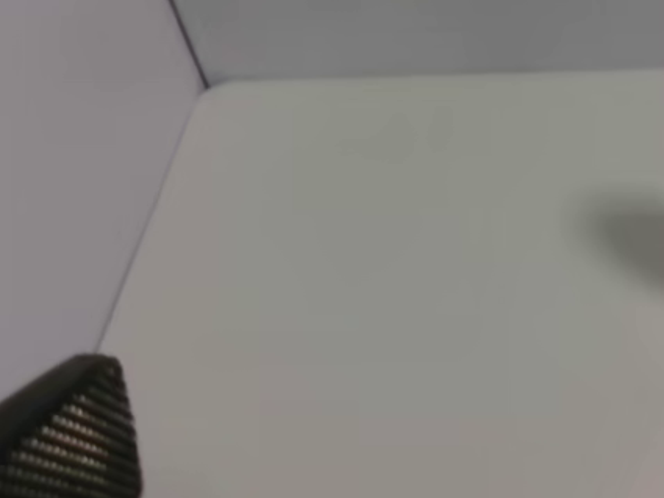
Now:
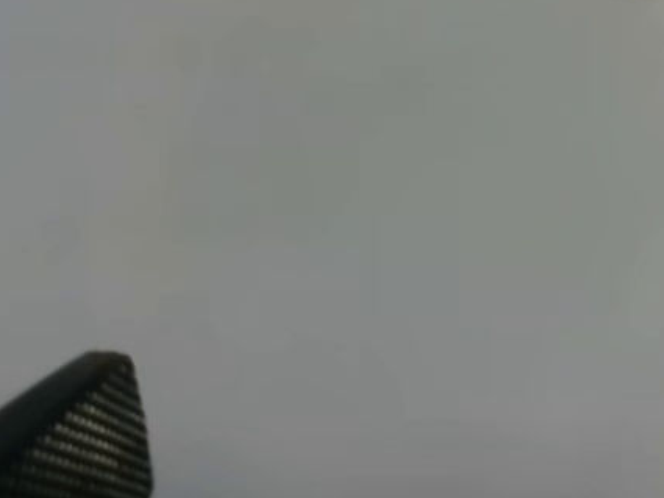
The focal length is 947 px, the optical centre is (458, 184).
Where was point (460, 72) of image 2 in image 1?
[613, 413]
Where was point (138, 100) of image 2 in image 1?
[330, 410]
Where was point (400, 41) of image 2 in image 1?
[560, 372]
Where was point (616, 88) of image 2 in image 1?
out of view
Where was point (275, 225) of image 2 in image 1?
out of view
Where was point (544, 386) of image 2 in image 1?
out of view
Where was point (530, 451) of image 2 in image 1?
out of view
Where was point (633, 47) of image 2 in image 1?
out of view
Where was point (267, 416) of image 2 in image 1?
out of view
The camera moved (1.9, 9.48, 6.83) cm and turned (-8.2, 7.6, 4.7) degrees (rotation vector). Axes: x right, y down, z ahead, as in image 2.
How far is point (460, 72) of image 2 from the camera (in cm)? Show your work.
Match in image 1: (613, 413)
Lens distortion: small
Corrected for the turn = (613, 413) rotated by (8.2, -7.6, -4.7) degrees = (496, 263)
Parallax in y = 263 − 72 = 191 px
Pixels from centre = 263 − 184 = 79 px
Depth = (focal length × move down − pixels from centre × move ahead) / parallax = (947 × 9.48 − 79 × 6.83) / 191 = (8977.56 − 539.57) / 191 = 8437.99 / 191 = 44.2 cm
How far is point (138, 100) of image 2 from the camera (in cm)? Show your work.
Match in image 1: (330, 410)
Lens distortion: small
Corrected for the turn = (330, 410) rotated by (8.2, -7.6, -4.7) degrees = (217, 289)
Parallax in y = 289 − 100 = 189 px
Pixels from centre = 289 − 184 = 105 px
Depth = (focal length × move down − pixels from centre × move ahead) / parallax = (947 × 9.48 − 105 × 6.83) / 189 = (8977.56 − 717.15) / 189 = 8260.41 / 189 = 43.7 cm
